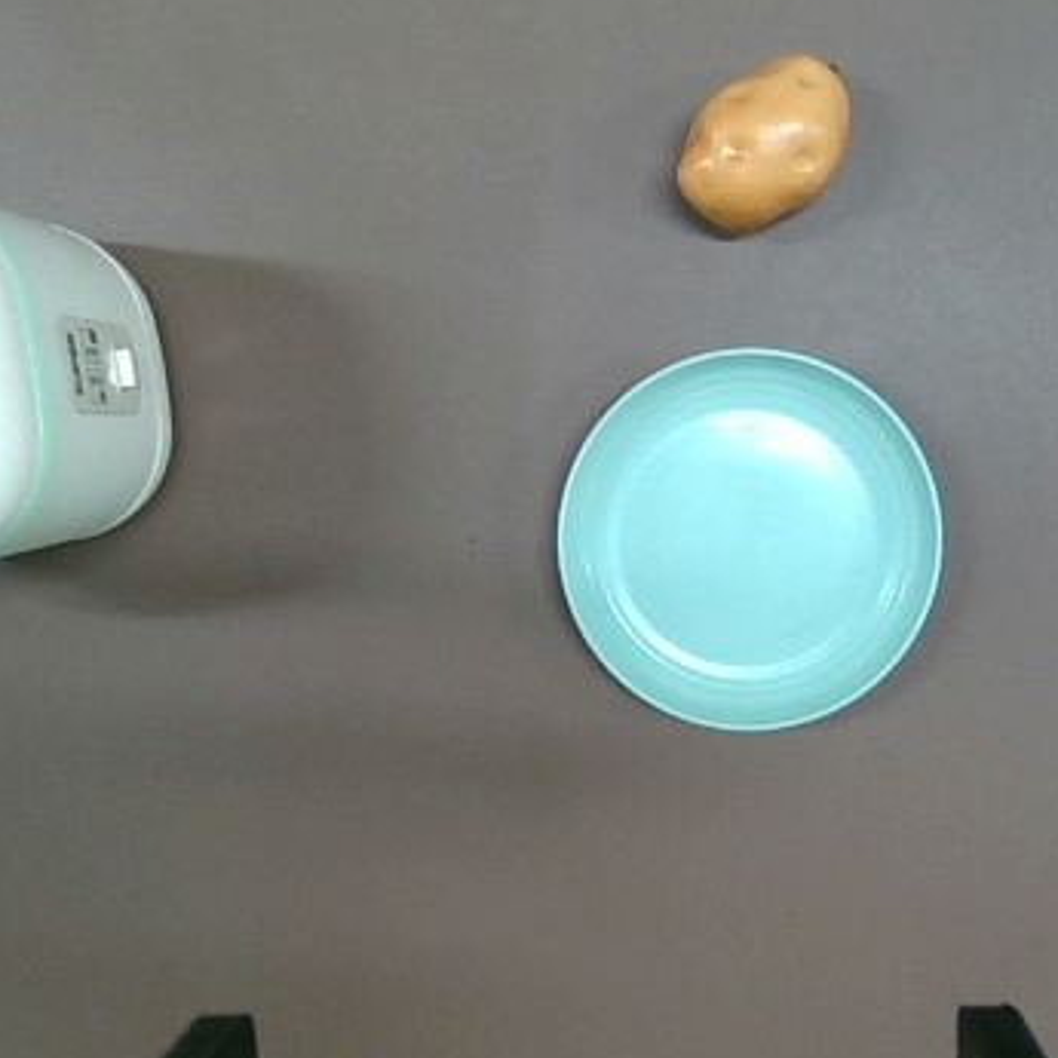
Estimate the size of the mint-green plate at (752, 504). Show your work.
Actual size ≈ 19.7 cm
Opposite edges: (559, 539), (939, 539)
Size in pixels = 939 − 559 = 380 px
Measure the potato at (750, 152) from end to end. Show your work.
Actual size ≈ 8.9 cm
Opposite edges: (683, 189), (847, 101)
Size in pixels = √((847 − 683)² + (189 − 101)²) = 186 px
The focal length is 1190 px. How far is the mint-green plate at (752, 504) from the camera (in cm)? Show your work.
Distance = focal length × actual size / size in pixels = 1190 × 19.7 / 380 = 61.7 cm
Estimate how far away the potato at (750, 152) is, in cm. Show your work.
Distance = focal length × actual size / size in pixels = 1190 × 8.9 / 186 = 56.9 cm
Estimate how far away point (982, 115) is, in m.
0.602
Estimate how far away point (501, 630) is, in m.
0.644
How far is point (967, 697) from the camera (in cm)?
64.5
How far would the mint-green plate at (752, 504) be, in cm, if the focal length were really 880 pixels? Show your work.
Distance = focal length × actual size / size in pixels = 880 × 19.7 / 380 = 45.6 cm
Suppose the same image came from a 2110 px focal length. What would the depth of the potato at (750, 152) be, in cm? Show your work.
Distance = focal length × actual size / size in pixels = 2110 × 8.9 / 186 = 101.0 cm
